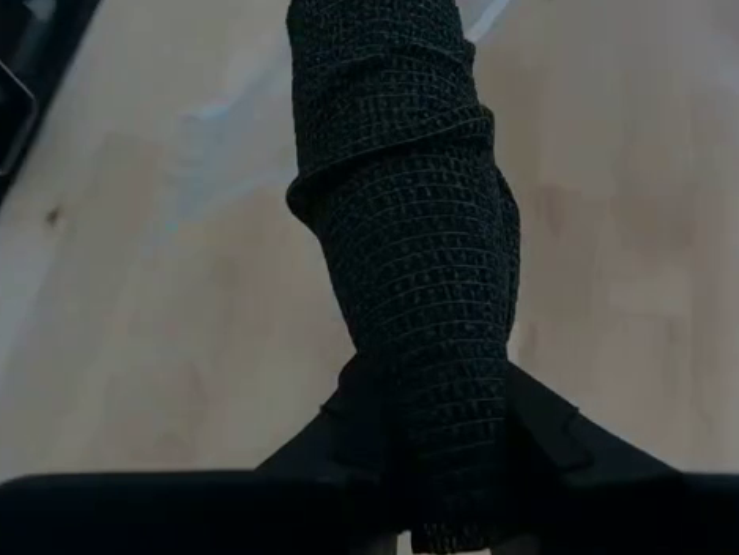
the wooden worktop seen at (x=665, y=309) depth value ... 9.7 inches.
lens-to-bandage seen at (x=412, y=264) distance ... 3.2 inches.
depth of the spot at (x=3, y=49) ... 8.9 inches.
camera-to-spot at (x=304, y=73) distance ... 3.8 inches.
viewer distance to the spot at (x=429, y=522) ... 2.8 inches.
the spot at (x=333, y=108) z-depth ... 3.5 inches.
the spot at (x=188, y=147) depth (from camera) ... 9.9 inches.
